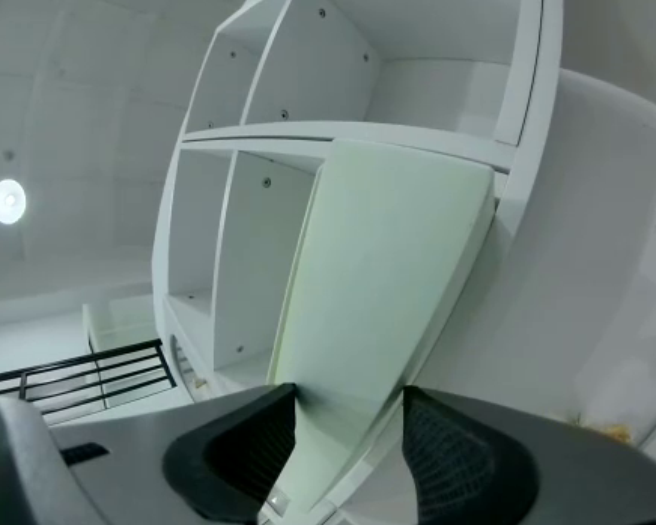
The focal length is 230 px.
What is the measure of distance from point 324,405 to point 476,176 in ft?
0.37

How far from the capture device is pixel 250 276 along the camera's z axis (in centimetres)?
37.8

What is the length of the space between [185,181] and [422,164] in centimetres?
58.9

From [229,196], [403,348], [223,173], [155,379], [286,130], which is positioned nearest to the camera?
[403,348]

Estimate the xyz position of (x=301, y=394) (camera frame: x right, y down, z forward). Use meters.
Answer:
(-0.013, 0.063, 0.099)

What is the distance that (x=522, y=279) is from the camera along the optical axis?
0.27 m

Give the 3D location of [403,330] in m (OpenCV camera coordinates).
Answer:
(0.028, 0.025, 0.078)

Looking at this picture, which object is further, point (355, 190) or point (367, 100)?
point (367, 100)

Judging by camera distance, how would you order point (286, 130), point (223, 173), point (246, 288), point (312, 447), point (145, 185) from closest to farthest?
point (312, 447) < point (286, 130) < point (246, 288) < point (223, 173) < point (145, 185)

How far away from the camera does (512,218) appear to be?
0.334ft

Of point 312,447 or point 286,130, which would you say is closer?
point 312,447

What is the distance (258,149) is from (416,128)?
18.6cm

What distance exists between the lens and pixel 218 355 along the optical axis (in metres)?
0.38

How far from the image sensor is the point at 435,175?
0.234ft

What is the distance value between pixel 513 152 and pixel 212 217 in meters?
0.64

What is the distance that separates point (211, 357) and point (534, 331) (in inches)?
21.31

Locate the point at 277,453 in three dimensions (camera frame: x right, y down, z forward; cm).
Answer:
(-2.2, 7.6, 7.4)

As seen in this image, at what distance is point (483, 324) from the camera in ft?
0.99

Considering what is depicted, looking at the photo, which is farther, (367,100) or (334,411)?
(367,100)

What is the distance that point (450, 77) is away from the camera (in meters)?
0.30

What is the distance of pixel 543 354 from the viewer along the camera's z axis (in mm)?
238

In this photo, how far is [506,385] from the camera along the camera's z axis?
10.70 inches

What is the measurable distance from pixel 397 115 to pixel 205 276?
2.034 feet
